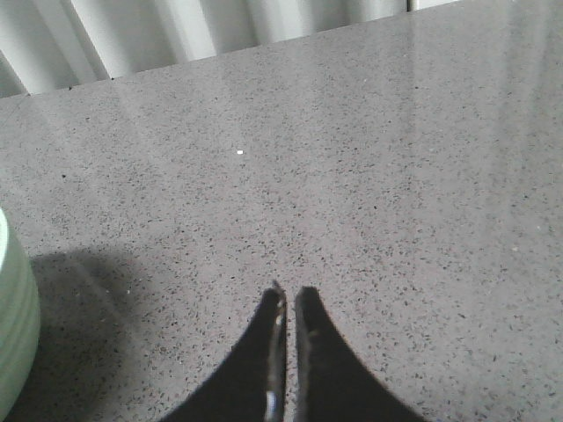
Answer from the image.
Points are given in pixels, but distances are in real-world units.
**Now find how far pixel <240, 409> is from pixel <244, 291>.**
23.3 cm

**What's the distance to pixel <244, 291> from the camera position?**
29.4 cm

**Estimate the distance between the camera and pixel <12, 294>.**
22.8 cm

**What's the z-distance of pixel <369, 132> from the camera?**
40.3 cm

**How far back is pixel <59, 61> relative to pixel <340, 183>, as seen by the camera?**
27.7 cm

